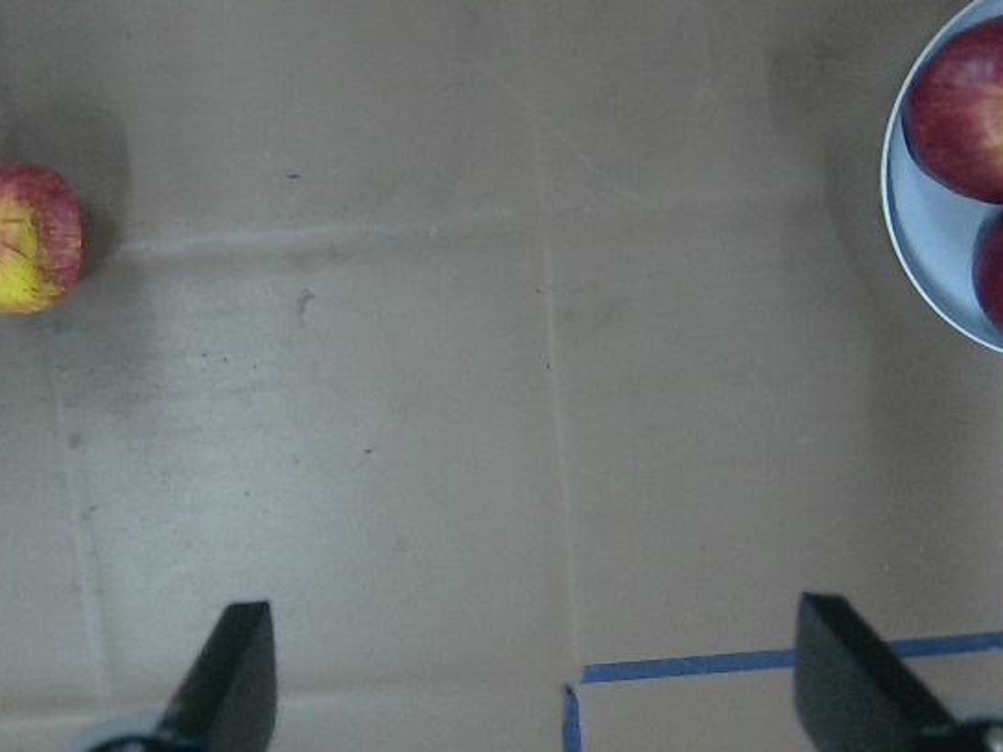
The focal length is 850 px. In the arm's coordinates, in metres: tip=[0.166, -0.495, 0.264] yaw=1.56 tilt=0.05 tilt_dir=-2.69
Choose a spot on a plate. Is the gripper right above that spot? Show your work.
Plate: pixel (932, 222)
Spot straight below the gripper: (505, 400)
Offset right in the image ≈ 0.205 m
Offset up in the image ≈ 0.085 m
Image right, in the arm's axes = (cos(yaw), sin(yaw)) = (cos(1.56), sin(1.56)) = (0.011, 1.000)
Image up, in the arm's axes = (-sin(yaw), cos(yaw)) = (-1.000, 0.011)
Move = offset right × image right + offset up × image up = 0.205 × (0.011, 1.000) + 0.085 × (-1.000, 0.011) = (-0.083, 0.206) m
Goal = tip + move = (0.166, -0.495) + (-0.083, 0.206) = (0.083, -0.289) m
Length of the move = √((-0.083)² + 0.206²) = 0.222 m
Lined up (within 0.02 m)? 0.222 ≥ 0.02, so no
